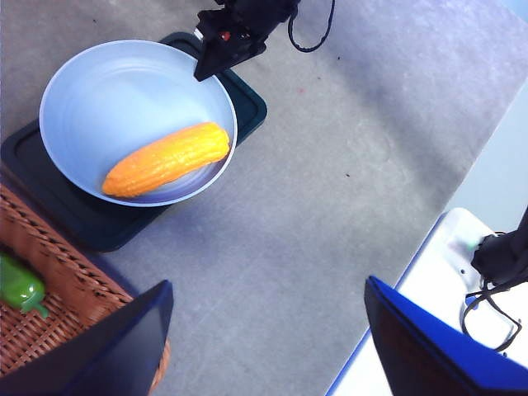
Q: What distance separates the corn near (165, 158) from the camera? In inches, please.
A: 15.5 in
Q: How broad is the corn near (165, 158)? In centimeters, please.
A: 4.7 cm
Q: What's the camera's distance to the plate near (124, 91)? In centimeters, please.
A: 45.0 cm
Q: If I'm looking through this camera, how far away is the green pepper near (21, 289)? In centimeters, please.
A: 31.5 cm
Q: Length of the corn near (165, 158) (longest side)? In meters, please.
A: 0.144 m
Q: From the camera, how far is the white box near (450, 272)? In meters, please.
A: 0.482 m
